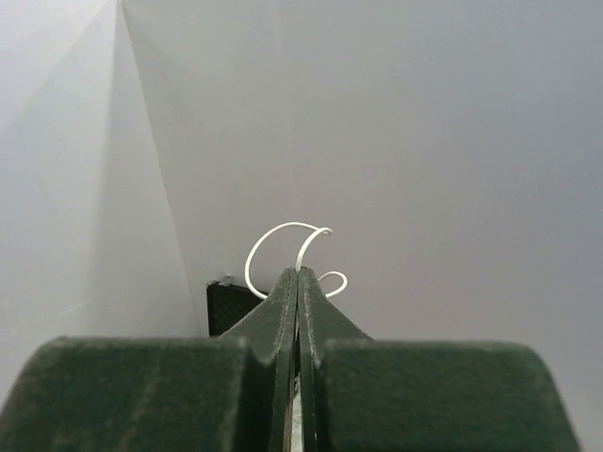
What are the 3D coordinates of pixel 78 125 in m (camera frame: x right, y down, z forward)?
(-0.471, -0.220, 0.773)

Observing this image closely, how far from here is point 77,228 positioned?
79.4cm

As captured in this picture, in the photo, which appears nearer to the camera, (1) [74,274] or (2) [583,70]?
(2) [583,70]

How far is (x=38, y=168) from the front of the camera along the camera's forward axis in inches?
28.05

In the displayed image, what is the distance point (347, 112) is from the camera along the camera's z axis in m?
0.712

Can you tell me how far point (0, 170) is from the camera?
65.9 cm

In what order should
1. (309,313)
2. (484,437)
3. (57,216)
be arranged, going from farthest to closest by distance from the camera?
(57,216)
(309,313)
(484,437)

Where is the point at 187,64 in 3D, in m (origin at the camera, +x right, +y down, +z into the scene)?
(-0.259, -0.375, 0.831)

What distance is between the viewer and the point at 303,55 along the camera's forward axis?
70.7cm

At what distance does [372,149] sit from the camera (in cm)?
71.6

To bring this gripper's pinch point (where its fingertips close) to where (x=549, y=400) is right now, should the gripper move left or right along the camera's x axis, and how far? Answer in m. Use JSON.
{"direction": "right", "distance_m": 0.023}

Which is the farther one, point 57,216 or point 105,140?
point 105,140

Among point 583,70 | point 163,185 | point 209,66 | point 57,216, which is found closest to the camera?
point 583,70

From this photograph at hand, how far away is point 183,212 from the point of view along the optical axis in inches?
39.86

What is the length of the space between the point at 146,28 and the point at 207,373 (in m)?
1.001

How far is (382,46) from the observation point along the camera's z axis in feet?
2.102

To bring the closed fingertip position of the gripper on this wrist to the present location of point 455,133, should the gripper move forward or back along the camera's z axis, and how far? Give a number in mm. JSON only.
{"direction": "forward", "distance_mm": 491}

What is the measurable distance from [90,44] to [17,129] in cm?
24.5

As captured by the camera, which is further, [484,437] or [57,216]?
[57,216]

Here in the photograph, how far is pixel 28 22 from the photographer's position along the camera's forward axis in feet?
2.208

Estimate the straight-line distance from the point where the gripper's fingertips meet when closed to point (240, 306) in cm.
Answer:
88.2

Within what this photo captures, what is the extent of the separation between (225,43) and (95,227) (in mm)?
495

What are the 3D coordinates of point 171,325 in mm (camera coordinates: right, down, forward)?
(-379, 276, 1068)

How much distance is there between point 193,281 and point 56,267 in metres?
0.396

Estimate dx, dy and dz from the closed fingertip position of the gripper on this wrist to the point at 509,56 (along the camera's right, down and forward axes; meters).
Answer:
(0.322, -0.287, 0.416)

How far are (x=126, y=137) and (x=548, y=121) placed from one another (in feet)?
2.827

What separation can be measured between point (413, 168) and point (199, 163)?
52.0 centimetres
